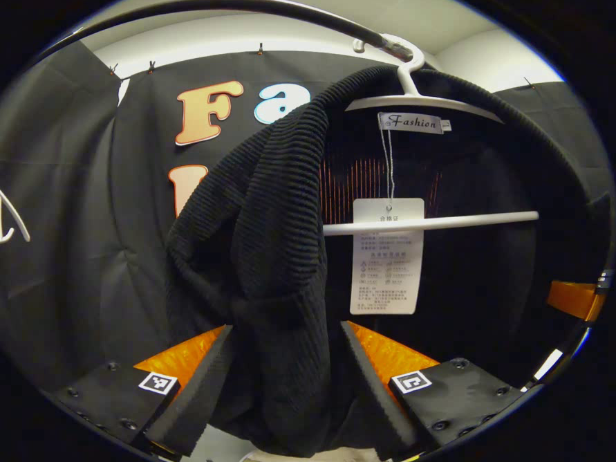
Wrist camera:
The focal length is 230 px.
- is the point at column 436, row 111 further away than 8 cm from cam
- yes
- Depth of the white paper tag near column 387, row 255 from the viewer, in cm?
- About 14.3 cm.
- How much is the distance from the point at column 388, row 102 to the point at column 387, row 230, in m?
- Around 0.099 m.
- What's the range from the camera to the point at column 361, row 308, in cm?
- Close to 15.2 cm.
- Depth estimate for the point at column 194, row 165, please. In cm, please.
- Estimated at 75.3 cm.
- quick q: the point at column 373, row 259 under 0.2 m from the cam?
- yes
